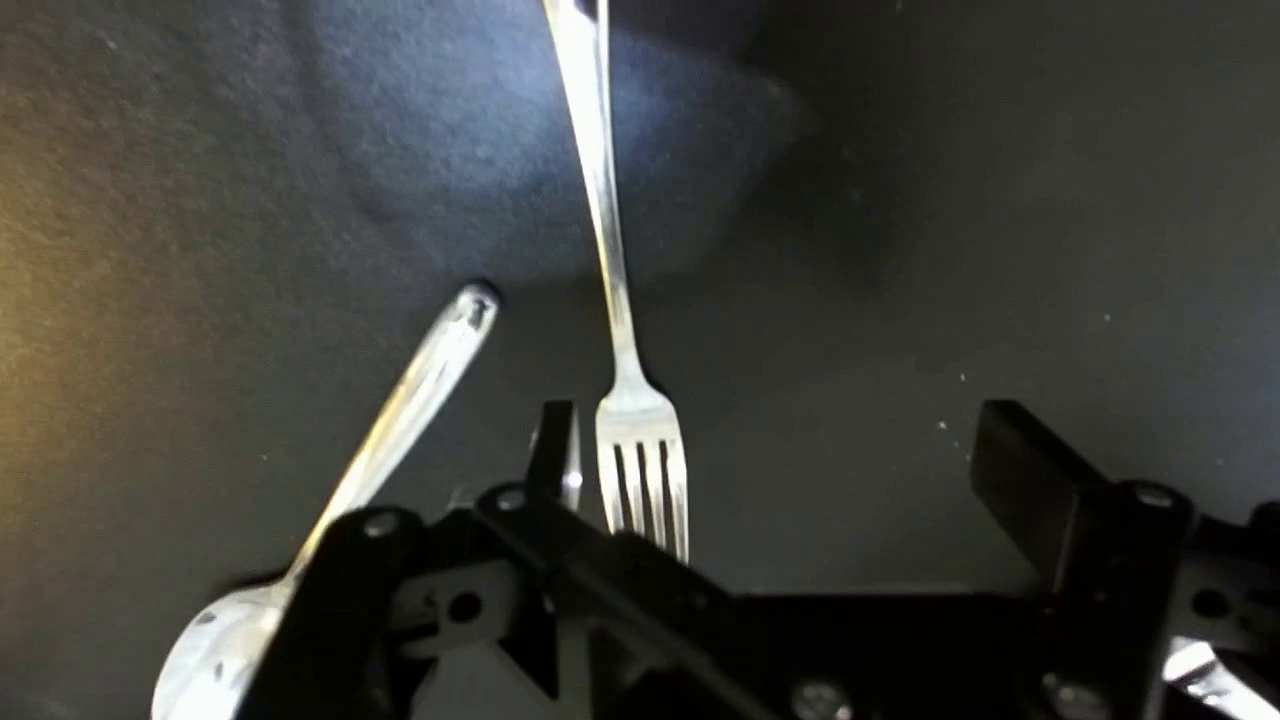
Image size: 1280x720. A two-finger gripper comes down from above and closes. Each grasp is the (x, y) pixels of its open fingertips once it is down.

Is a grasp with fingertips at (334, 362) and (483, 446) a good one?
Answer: Yes

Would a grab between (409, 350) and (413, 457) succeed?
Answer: No

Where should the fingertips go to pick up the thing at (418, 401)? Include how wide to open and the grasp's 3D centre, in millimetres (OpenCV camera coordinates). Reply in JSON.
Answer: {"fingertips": [[354, 374], [465, 436]], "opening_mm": 34, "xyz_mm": [-65, 12, 204]}

